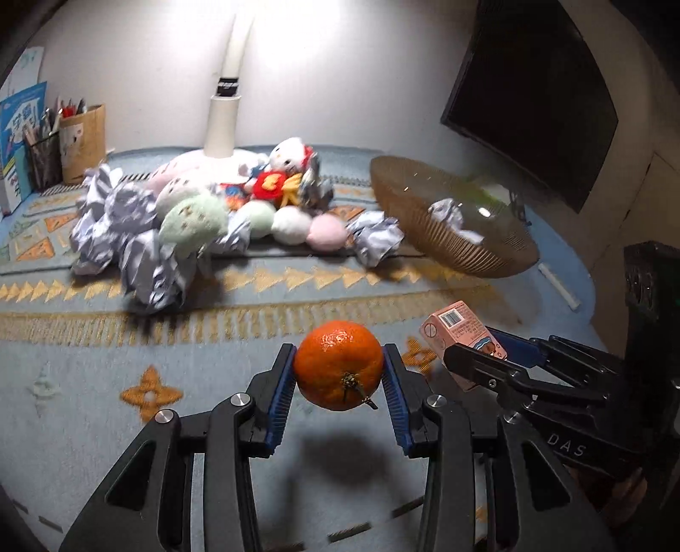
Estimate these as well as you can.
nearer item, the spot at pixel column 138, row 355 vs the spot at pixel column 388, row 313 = spot at pixel column 138, row 355
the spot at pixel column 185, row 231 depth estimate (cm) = 15
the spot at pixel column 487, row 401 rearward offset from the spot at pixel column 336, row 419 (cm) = 3
